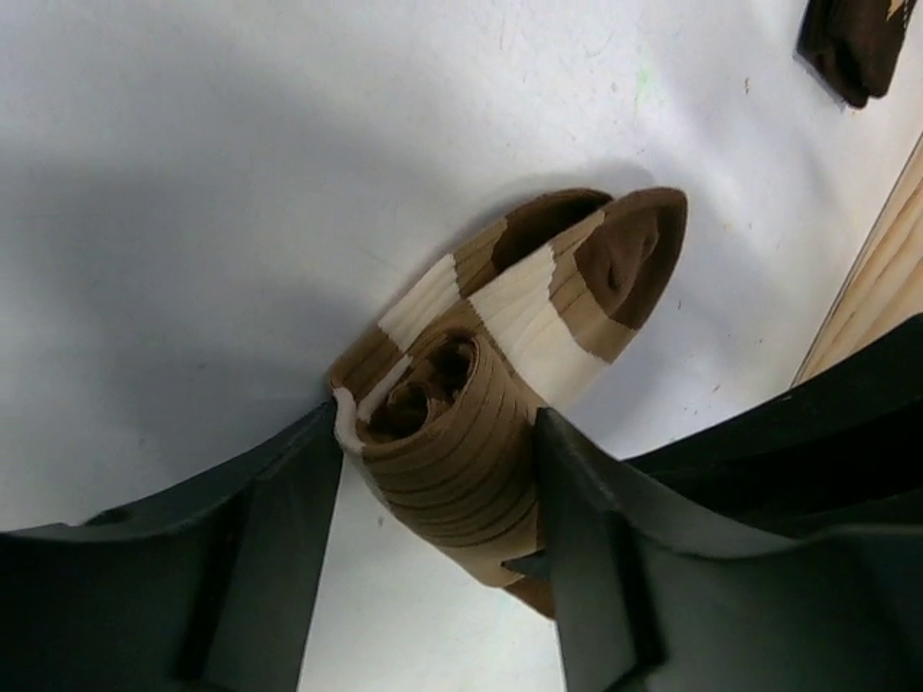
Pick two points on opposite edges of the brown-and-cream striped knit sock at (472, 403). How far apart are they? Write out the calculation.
Actual span ≈ 10.2 cm
Opposite edges: (425, 539), (546, 195)
Span in pixels = sqrt((546 - 425)^2 + (539 - 195)^2) = 365 px
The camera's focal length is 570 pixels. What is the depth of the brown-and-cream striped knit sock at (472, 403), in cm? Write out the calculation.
Distance from the camera = focal length * actual span / span in pixels = 570 * 10.2 / 365 = 15.9 cm
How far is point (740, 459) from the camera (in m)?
0.141
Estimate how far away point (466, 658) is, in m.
0.242
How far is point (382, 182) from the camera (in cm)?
13.7
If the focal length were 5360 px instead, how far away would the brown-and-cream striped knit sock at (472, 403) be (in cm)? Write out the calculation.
Distance from the camera = focal length * actual span / span in pixels = 5360 * 10.2 / 365 = 149.8 cm
